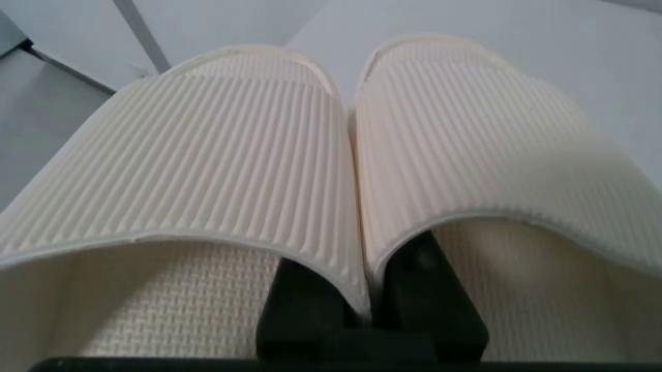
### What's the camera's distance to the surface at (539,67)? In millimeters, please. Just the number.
316

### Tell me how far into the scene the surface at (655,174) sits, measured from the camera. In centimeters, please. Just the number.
24.7

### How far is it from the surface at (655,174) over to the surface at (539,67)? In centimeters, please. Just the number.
13.1

